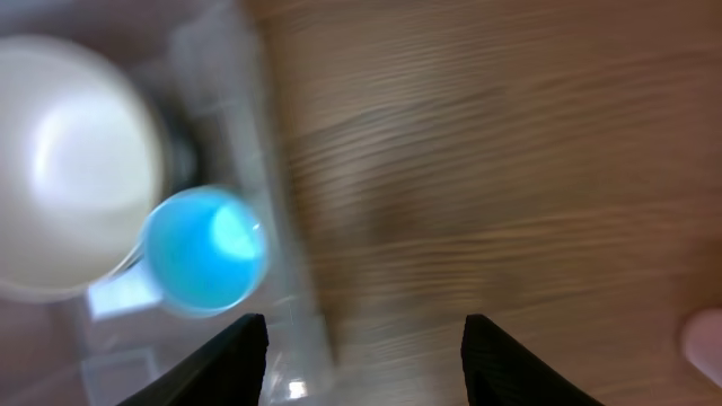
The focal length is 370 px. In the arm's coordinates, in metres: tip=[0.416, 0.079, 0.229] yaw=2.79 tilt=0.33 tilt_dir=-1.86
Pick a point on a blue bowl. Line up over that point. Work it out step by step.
Blue bowl: at (204, 243)
Spot straight below the gripper: (365, 215)
Offset right in the image ≈ -0.115 m
Offset up in the image ≈ -0.011 m
Image right, in the arm's axes = (cos(yaw), sin(yaw)) = (cos(2.79), sin(2.79)) = (-0.939, 0.344)
Image up, in the arm's axes = (-sin(yaw), cos(yaw)) = (-0.344, -0.939)
Move = offset right · image right + offset up · image up = -0.115 · (-0.939, 0.344) + (-0.011) · (-0.344, -0.939) = (0.112, -0.029) m
New position = tip + move = (0.416, 0.079) + (0.112, -0.029) = (0.528, 0.050) m
Distance to move = √(0.112² + (-0.029)²) = 0.116 m
Already lined up (within 0.02 m)? 0.116 ≥ 0.02, so no
